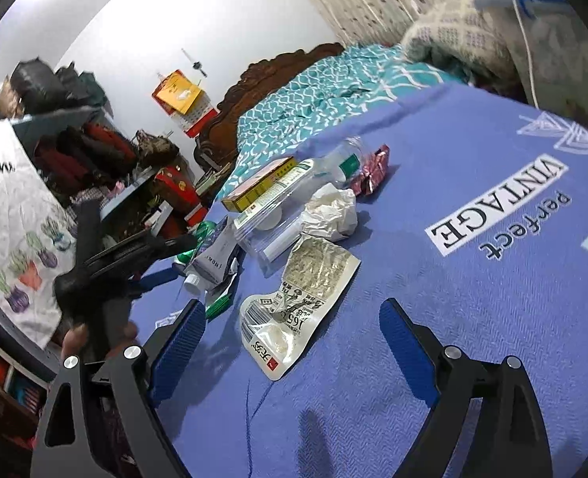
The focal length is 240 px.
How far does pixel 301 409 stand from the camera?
13.4cm

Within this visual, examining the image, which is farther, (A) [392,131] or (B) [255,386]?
(A) [392,131]

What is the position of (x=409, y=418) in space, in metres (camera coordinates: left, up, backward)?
(-0.062, -0.097, -0.093)

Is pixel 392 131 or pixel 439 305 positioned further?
pixel 392 131

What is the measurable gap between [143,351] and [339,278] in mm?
153

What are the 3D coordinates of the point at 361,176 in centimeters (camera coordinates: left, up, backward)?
(-8.2, 7.6, -28.3)

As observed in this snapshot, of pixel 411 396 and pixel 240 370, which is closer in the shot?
pixel 411 396

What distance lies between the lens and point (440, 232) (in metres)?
0.171

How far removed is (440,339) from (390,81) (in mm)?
758

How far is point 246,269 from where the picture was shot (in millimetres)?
316

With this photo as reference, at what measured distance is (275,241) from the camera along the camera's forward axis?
28.1cm

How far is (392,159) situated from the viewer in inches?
12.02

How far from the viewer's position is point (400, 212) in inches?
8.68

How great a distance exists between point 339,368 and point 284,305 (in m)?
0.067

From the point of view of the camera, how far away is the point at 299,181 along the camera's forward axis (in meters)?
0.265

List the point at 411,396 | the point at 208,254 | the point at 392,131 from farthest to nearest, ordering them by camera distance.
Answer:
1. the point at 392,131
2. the point at 208,254
3. the point at 411,396

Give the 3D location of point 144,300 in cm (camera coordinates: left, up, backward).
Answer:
(38.0, -15.6, -52.1)

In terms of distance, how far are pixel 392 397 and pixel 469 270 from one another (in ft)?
0.316

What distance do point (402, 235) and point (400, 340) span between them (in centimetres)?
12.7

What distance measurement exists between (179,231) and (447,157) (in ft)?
6.910

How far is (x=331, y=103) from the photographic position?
3.369 feet

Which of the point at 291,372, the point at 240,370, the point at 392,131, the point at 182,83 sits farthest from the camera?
the point at 182,83

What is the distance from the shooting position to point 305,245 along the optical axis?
8.15 inches
